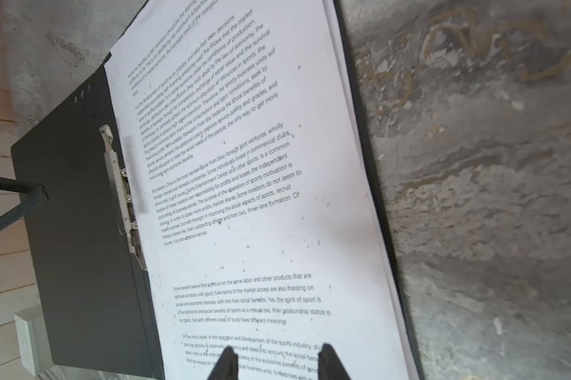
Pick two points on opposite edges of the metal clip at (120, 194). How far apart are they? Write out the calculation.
Physical size: about 12.7 cm
Opposite edges: (106, 124), (133, 254)
Size in the image = sqrt((133 - 106)^2 + (254 - 124)^2) = 133 px
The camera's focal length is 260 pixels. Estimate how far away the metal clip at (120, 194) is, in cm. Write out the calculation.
Distance from the camera = focal length * physical size / size in the image = 260 * 12.7 / 133 = 24.8 cm
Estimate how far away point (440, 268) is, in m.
0.115
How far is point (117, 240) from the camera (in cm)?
28.6
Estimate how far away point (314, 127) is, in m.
0.138
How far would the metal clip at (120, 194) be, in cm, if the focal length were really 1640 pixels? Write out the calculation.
Distance from the camera = focal length * physical size / size in the image = 1640 * 12.7 / 133 = 156.6 cm
